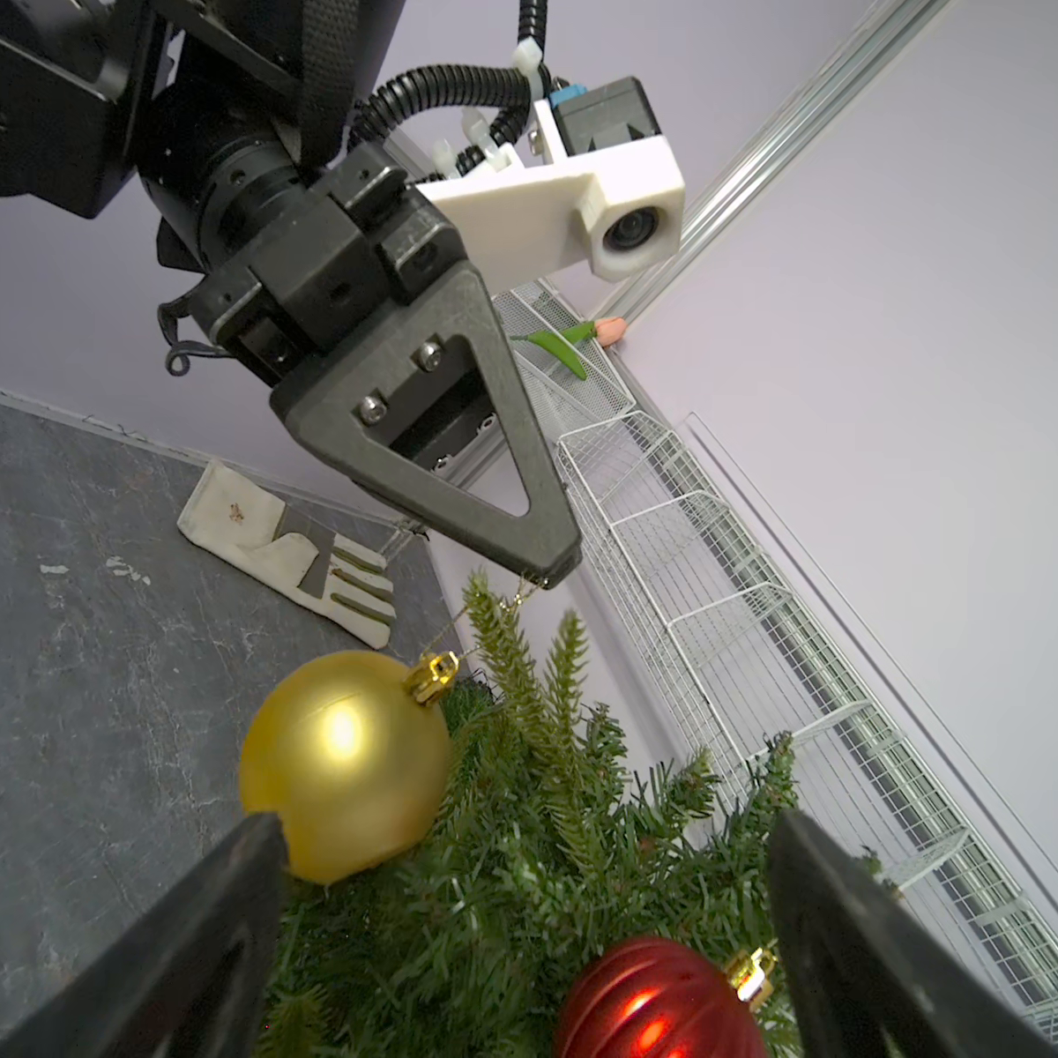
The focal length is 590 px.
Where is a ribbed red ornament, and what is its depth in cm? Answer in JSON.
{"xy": [654, 1004], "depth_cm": 15.3}
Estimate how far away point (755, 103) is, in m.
0.709
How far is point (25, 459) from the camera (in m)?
0.519
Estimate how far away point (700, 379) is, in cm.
72.9
